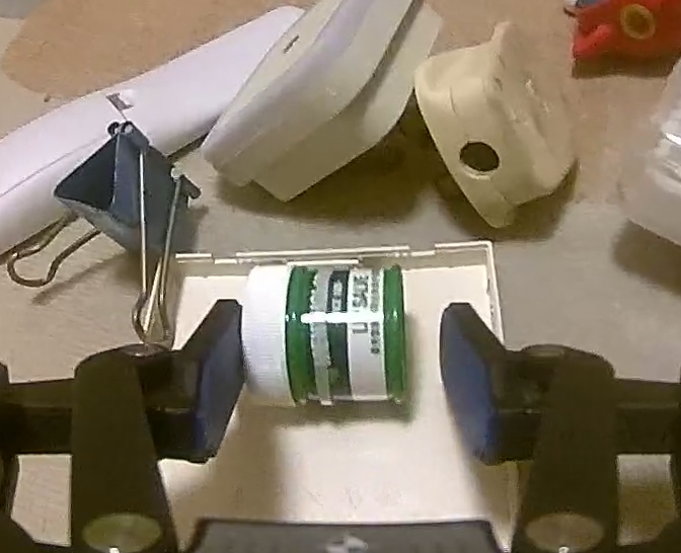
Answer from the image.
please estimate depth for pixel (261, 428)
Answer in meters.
0.17 m
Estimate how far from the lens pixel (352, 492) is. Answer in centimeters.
16 cm
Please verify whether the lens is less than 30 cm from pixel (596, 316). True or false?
true
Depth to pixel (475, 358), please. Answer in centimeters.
12 cm
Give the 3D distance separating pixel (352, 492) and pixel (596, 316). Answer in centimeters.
7 cm
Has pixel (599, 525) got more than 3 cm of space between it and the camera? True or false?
true
